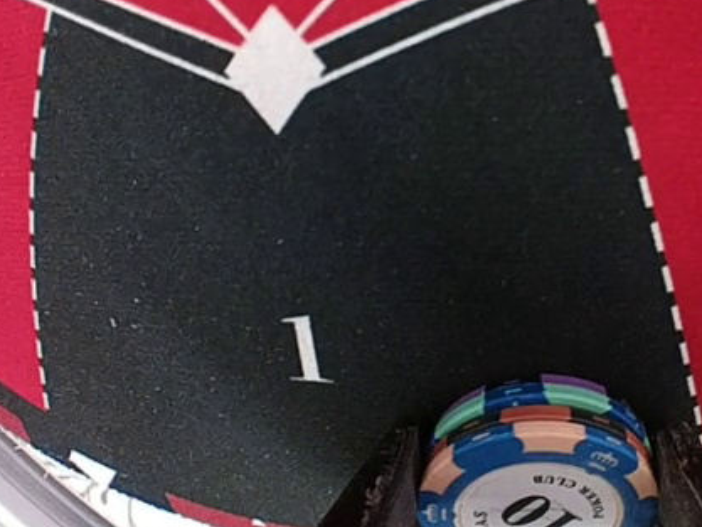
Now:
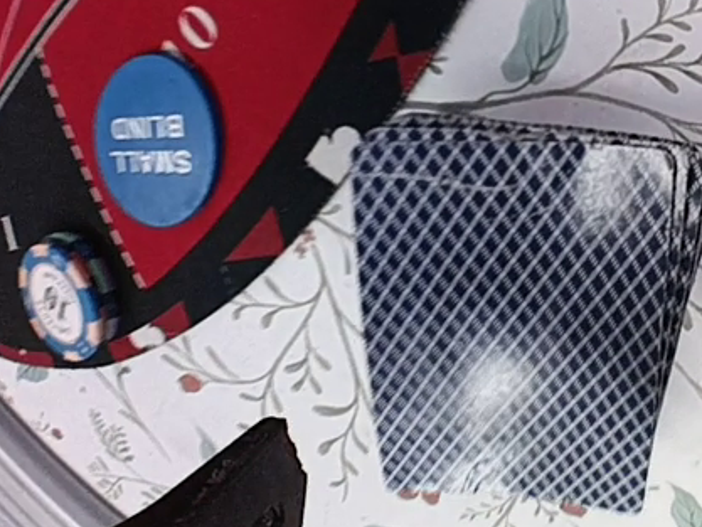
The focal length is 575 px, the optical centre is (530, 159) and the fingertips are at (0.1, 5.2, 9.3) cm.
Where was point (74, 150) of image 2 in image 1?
[657, 235]
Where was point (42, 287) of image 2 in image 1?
[511, 495]
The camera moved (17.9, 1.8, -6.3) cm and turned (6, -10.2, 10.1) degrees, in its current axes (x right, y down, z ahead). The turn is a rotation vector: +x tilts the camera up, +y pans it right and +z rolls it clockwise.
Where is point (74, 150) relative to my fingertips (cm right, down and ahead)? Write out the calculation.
In image 1: (657, 235)
Lens distortion: too large to triangulate
Estimated depth ≈ 14.1 cm
Right of the camera ≈ -14.3 cm
Down from the camera ≈ -0.3 cm
Offset = (right, down, depth) − fingertips = (-14.3, -0.3, 14.1) − (0.1, 5.2, 9.3) = (-14.4, -5.5, 4.8) cm
Would the fingertips close on that exact spot? no
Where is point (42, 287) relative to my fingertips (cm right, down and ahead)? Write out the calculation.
In image 1: (511, 495)
Lens distortion: too large to triangulate
Estimated depth ≈ 13.5 cm
Right of the camera ≈ -15.7 cm
Down from the camera ≈ 4.1 cm
Offset = (right, down, depth) − fingertips = (-15.7, 4.1, 13.5) − (0.1, 5.2, 9.3) = (-15.8, -1.1, 4.2) cm
Would the fingertips close on that exact spot? no
